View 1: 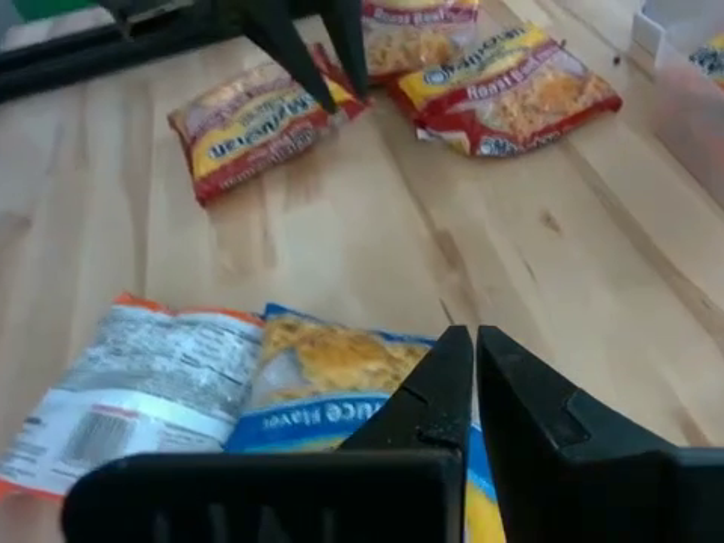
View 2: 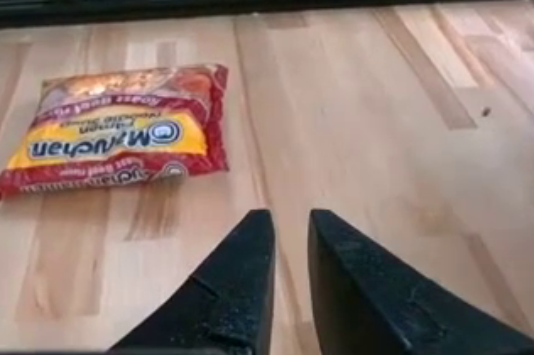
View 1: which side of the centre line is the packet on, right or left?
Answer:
right
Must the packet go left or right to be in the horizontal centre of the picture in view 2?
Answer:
right
